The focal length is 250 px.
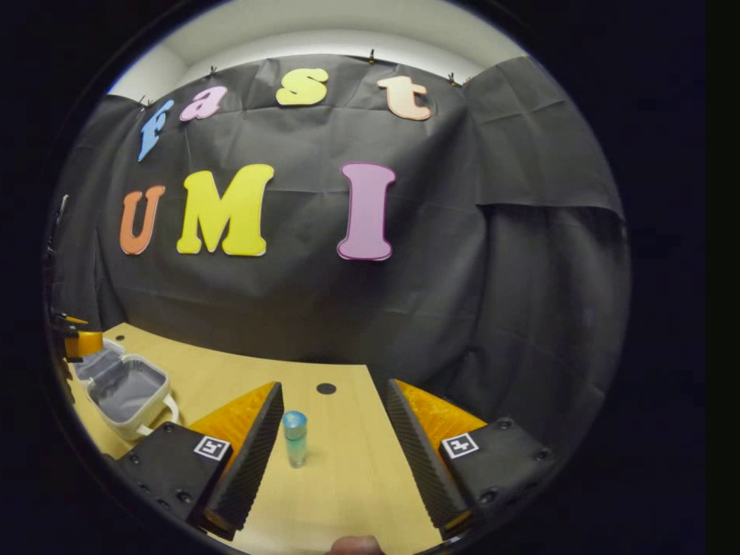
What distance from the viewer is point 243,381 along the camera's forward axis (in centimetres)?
60.6

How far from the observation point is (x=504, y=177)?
80.1 centimetres

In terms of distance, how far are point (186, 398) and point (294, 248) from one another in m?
0.587

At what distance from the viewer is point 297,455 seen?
1.087 ft

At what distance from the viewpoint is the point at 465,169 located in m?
0.863

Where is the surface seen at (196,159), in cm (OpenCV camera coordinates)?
(-61.1, -53.1, 68.2)

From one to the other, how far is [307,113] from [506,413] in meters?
1.433

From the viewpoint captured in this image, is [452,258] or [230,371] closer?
[230,371]

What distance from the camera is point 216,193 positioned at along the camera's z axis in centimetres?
69.6

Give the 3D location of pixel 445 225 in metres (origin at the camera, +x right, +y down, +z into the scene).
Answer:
(0.267, -0.209, 0.848)

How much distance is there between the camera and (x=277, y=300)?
76.6cm

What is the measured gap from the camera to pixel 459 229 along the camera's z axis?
87.3 centimetres

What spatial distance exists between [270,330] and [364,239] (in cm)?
46.0

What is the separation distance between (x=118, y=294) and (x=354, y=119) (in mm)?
1243

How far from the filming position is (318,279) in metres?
0.777

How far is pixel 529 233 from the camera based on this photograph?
759 millimetres

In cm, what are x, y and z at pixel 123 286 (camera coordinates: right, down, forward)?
(-102.2, 0.7, 68.0)

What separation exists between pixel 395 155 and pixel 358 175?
15.7cm

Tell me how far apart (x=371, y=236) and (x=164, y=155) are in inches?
36.54
